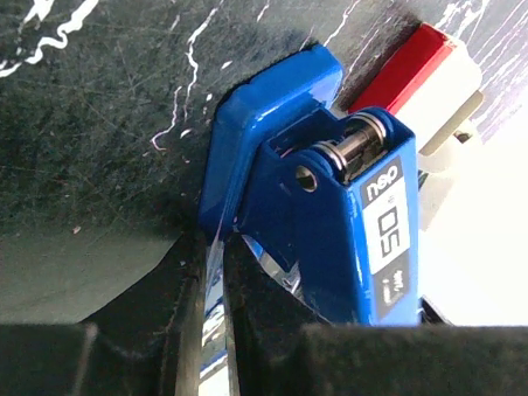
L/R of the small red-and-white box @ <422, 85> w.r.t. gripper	Right.
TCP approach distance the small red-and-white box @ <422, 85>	3.3 centimeters.
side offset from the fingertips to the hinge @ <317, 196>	2.3 centimeters to the right.
